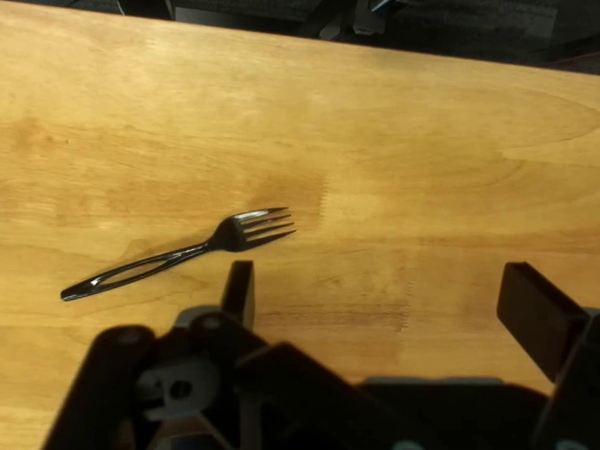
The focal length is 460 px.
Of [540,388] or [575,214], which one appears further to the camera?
[540,388]

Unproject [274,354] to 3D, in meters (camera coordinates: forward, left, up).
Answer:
(0.095, 0.005, -0.027)

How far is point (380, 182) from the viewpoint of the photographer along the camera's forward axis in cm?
35.9

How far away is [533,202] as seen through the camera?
0.384m

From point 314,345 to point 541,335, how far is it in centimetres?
25.9

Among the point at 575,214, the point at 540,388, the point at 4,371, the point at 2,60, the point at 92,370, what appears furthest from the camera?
the point at 540,388

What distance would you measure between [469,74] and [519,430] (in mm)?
322

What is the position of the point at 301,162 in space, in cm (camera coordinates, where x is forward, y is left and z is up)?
(34.5, -0.1, 4.7)

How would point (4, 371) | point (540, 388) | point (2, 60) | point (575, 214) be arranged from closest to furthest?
point (2, 60), point (4, 371), point (575, 214), point (540, 388)

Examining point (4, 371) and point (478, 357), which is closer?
point (4, 371)

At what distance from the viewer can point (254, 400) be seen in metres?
0.093

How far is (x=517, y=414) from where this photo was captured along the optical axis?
0.088m

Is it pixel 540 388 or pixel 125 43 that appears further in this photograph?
pixel 540 388

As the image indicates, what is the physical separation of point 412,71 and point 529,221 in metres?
0.160

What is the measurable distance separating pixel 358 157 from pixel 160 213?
154 mm

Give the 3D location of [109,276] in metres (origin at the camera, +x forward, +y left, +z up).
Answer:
(0.337, 0.141, -0.038)

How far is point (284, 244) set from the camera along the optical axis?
356mm

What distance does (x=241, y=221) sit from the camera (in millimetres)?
343

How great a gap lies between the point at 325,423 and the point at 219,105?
0.932ft

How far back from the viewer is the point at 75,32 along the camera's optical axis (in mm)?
302

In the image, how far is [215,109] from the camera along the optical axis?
0.327 m

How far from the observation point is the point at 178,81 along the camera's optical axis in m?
0.319

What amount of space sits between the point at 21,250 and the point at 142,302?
9.2 centimetres
